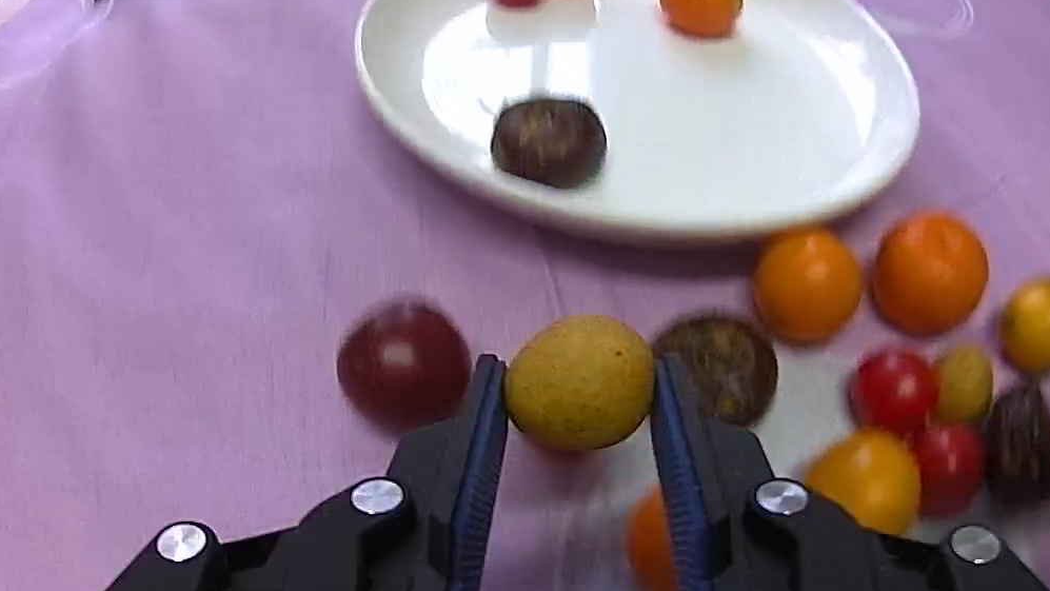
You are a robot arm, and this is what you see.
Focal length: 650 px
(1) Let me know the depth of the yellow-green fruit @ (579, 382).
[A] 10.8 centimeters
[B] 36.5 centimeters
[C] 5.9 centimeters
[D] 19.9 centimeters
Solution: [A] 10.8 centimeters
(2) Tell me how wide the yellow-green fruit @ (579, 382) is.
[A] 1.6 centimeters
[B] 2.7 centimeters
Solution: [B] 2.7 centimeters
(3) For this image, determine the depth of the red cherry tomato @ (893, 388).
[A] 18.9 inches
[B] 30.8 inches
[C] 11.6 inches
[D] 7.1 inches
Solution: [D] 7.1 inches
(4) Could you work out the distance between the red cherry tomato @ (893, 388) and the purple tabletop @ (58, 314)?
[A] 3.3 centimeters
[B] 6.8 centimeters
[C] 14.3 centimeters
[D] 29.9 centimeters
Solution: [D] 29.9 centimeters
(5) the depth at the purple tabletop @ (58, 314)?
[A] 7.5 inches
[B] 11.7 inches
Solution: [A] 7.5 inches
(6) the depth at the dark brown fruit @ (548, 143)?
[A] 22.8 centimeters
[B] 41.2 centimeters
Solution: [A] 22.8 centimeters
